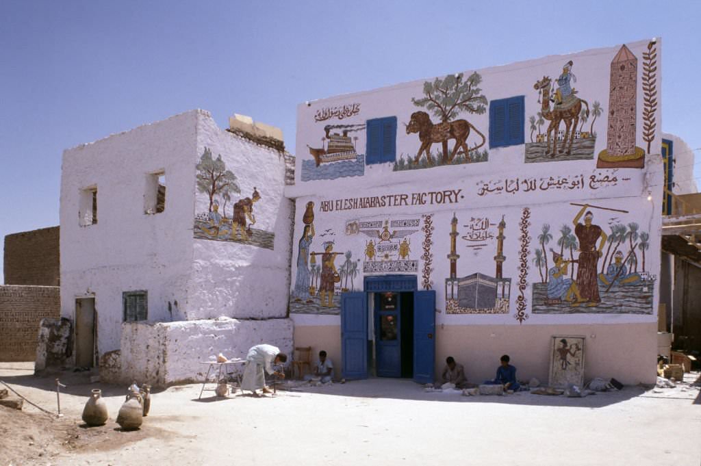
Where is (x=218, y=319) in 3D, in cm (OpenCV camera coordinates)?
(-283, 187, 1313)

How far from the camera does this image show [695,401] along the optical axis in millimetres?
9641

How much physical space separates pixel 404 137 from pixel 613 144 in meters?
4.44

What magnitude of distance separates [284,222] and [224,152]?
8.00 feet

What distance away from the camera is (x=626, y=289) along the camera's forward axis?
1134cm

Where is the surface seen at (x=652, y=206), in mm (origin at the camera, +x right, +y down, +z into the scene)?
(5596, -482, 11328)

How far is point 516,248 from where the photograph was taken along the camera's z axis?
12.4 metres

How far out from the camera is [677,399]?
9.86 meters

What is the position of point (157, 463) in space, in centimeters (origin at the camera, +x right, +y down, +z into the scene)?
(-196, 235, 623)

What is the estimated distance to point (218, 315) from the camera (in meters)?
13.3

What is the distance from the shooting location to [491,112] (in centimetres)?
1303

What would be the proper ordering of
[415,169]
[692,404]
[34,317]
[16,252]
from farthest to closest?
[16,252], [34,317], [415,169], [692,404]

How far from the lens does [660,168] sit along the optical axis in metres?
11.3

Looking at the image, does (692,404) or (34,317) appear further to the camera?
(34,317)

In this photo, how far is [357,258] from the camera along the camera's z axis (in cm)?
1410

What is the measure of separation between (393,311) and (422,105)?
4748 millimetres

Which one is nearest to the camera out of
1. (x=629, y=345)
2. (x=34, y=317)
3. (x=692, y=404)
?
(x=692, y=404)

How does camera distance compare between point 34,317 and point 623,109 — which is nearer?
point 623,109

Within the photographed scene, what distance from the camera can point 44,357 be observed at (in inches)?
562

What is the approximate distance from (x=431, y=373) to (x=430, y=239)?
287cm

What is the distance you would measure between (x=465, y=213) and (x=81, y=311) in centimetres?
964

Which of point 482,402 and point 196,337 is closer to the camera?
point 482,402

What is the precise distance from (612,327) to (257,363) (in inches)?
261
